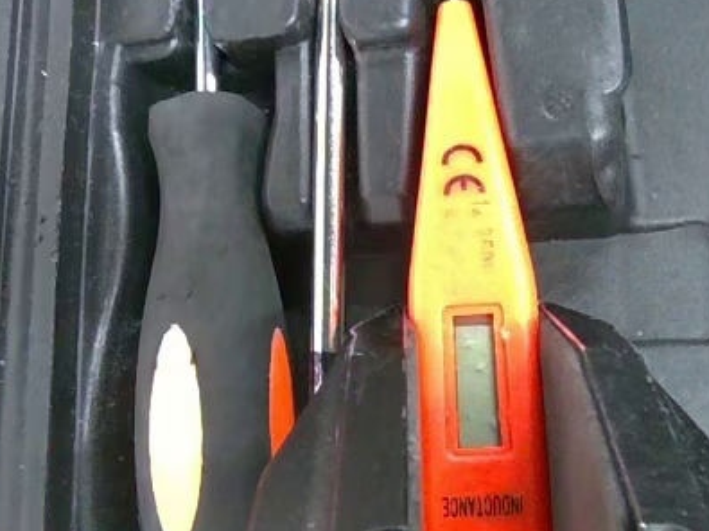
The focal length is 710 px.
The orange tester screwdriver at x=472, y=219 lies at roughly 96 millimeters from the camera.
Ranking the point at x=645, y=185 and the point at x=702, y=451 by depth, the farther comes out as the point at x=645, y=185.
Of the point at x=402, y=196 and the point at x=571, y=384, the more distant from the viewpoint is the point at x=402, y=196.
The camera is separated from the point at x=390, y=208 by 110 millimeters.
